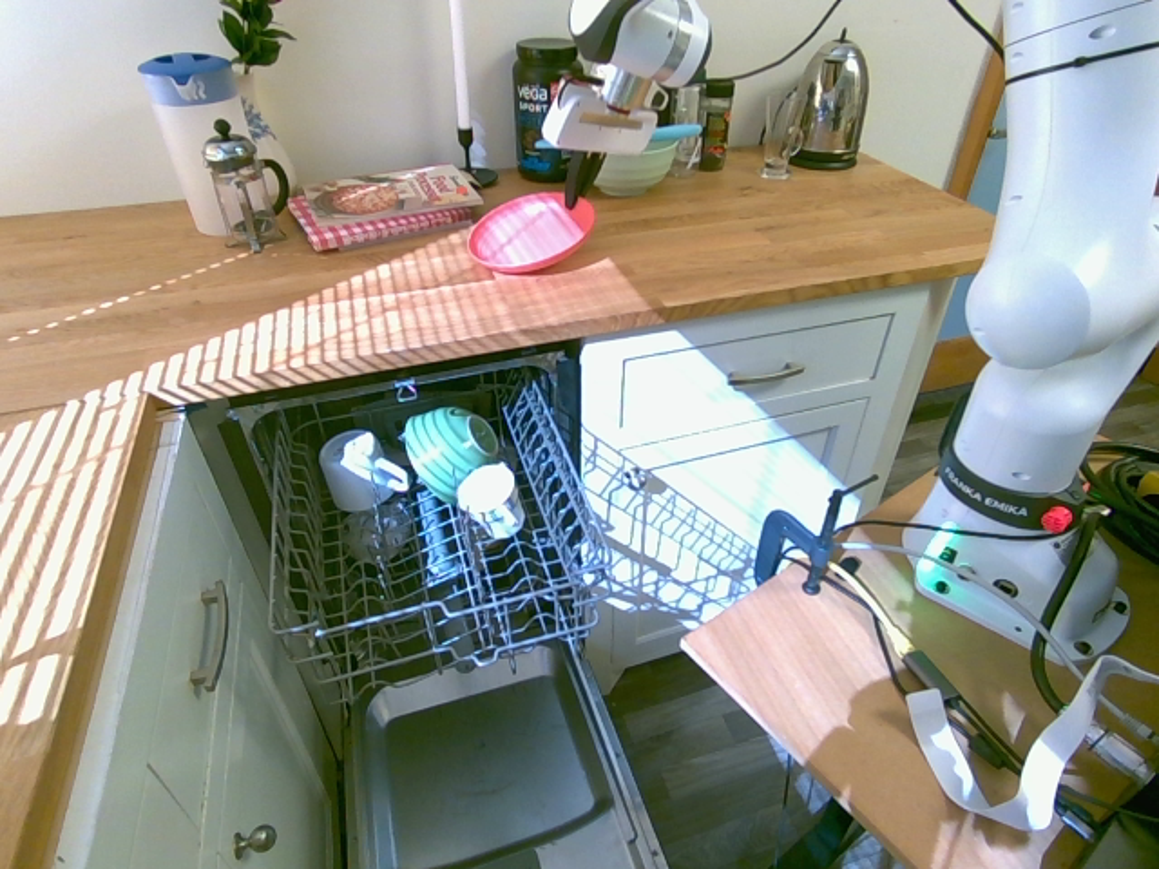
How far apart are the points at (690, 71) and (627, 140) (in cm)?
19.3
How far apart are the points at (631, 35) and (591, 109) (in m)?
0.157
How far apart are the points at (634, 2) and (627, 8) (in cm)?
1.2
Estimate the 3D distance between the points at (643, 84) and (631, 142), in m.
0.109
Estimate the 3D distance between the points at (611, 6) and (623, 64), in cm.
7.8
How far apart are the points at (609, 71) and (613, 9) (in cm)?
16.2
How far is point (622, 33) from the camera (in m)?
0.823
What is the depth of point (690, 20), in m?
0.853
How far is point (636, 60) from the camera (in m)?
0.859
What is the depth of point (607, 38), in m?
0.824
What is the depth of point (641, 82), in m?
0.968
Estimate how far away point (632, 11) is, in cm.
79.5
